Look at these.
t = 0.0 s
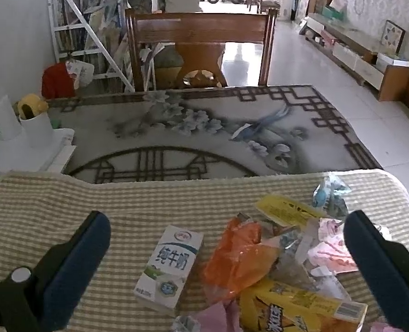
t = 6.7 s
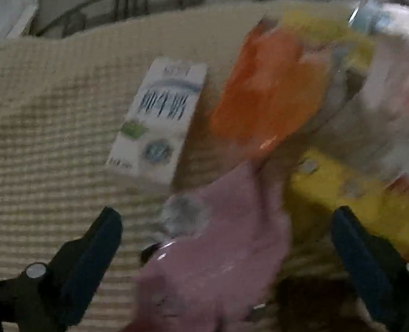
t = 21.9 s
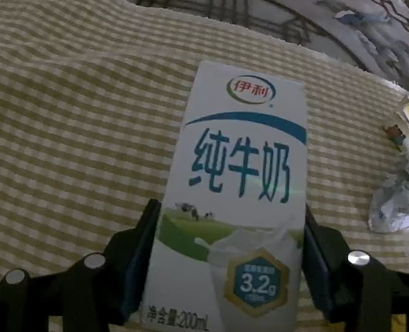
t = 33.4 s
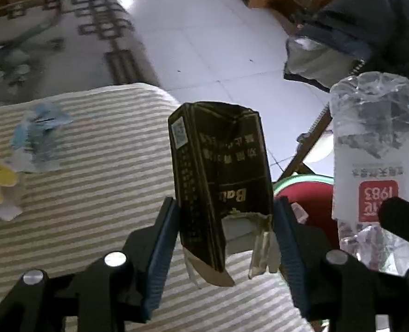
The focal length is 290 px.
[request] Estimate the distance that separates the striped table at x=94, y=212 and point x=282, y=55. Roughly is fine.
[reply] ~191 cm.
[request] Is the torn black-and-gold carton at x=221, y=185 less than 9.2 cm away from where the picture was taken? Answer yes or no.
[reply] No.
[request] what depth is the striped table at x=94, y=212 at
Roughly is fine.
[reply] ~28 cm.
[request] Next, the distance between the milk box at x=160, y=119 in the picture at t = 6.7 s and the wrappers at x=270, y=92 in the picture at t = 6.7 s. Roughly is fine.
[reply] ~9 cm.
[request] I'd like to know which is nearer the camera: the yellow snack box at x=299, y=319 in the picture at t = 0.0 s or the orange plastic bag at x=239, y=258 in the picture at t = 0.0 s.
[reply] The yellow snack box.
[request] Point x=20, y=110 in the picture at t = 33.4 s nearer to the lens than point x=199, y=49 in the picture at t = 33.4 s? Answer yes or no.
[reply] Yes.
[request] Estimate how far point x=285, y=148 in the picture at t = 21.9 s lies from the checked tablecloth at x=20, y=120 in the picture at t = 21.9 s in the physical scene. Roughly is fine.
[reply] ~17 cm.
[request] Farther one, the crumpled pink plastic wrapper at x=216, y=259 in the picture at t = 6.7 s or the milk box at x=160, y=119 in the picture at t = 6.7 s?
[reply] The milk box.
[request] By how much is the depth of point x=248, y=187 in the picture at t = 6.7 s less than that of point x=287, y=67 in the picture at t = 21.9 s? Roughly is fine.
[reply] 11 cm.
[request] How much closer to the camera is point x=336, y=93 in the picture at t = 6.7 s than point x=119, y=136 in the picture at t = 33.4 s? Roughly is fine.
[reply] 17 cm.
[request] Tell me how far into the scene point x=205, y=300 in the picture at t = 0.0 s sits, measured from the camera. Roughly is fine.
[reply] ~33 cm.
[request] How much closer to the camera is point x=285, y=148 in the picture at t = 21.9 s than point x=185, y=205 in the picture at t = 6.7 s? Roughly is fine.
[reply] 5 cm.
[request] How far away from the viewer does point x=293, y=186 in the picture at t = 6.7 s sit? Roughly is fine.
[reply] ~16 cm.
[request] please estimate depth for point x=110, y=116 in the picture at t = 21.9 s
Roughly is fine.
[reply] ~19 cm.
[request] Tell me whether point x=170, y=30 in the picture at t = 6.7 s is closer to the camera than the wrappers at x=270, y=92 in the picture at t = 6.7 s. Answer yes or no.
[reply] No.
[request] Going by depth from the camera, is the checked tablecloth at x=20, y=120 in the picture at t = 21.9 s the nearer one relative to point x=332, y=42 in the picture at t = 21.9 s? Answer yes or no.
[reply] Yes.
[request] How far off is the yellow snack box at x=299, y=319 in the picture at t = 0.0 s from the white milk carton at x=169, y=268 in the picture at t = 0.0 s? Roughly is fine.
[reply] ~16 cm.
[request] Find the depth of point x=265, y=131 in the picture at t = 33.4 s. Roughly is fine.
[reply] ~141 cm.
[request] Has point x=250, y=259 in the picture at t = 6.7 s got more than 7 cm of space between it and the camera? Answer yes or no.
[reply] Yes.
